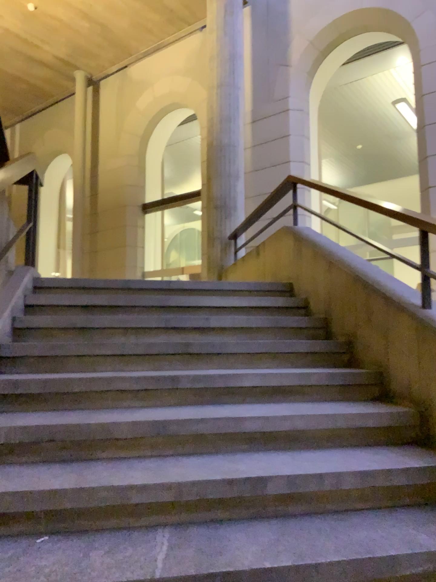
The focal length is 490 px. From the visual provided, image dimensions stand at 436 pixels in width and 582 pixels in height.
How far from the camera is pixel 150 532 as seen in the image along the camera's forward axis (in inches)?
61.0

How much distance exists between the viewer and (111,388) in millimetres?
2334

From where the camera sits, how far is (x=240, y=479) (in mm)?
1717

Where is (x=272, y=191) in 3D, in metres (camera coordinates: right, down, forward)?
(0.52, -0.87, 4.53)

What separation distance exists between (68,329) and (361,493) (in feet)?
5.88

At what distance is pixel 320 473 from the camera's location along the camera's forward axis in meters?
1.78

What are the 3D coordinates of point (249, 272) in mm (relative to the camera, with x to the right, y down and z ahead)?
(320, -116, 4770)

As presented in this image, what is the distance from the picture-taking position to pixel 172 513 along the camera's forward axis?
166cm

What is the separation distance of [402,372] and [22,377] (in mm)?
1806

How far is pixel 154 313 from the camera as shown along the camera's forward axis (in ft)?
10.2

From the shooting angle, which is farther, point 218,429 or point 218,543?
point 218,429

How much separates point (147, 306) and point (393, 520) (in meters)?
1.98

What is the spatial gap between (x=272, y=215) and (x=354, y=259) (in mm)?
1674

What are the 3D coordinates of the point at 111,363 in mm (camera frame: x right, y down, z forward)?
(-554, 414, 2553)

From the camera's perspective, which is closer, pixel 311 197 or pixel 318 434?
pixel 318 434

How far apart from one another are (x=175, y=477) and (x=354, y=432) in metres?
0.91

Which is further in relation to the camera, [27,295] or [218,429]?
[27,295]

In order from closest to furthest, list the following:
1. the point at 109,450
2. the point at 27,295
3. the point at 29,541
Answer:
1. the point at 29,541
2. the point at 109,450
3. the point at 27,295

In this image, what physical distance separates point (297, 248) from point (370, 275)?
1.03 m

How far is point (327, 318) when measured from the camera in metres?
3.20

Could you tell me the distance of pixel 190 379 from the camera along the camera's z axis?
2.48 m

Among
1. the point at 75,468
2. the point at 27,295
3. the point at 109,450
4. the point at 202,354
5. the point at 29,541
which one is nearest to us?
the point at 29,541

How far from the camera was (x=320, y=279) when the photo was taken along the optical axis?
11.0 ft
